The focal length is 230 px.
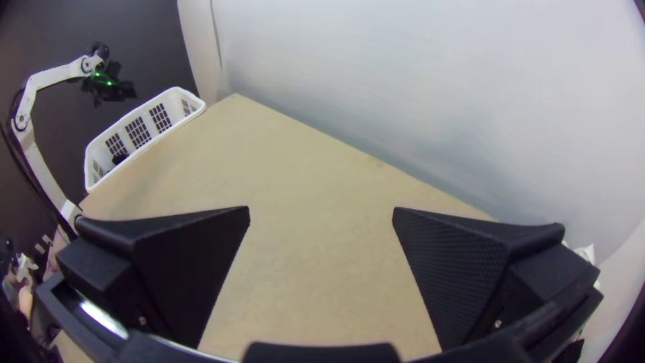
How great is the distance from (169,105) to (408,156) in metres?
1.05

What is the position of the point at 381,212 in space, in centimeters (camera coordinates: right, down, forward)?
(11.6, 11.4, 43.6)

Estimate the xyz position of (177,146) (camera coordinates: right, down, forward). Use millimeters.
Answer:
(-439, -22, 595)

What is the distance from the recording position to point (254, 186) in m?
0.49

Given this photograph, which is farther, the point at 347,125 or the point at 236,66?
the point at 236,66

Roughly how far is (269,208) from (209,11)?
1029mm

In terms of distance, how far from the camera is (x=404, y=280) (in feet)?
1.08

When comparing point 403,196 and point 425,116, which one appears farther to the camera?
point 425,116

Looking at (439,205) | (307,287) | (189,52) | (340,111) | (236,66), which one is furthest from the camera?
(189,52)

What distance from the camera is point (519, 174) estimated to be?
0.41 m

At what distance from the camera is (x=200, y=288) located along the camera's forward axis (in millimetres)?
60

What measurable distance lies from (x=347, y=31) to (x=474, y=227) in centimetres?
59.1

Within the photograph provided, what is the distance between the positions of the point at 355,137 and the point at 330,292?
502 millimetres

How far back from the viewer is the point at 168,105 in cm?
91.5

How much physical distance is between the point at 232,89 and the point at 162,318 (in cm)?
122.0

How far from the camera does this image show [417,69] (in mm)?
478

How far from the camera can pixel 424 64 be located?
0.46 metres

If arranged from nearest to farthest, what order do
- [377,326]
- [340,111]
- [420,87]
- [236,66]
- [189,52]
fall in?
[377,326]
[420,87]
[340,111]
[236,66]
[189,52]

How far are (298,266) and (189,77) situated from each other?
1630 millimetres

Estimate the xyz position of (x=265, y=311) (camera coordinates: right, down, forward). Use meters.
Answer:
(-0.091, 0.249, 0.295)

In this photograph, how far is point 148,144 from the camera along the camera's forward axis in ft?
1.93

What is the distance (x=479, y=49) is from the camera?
355 millimetres
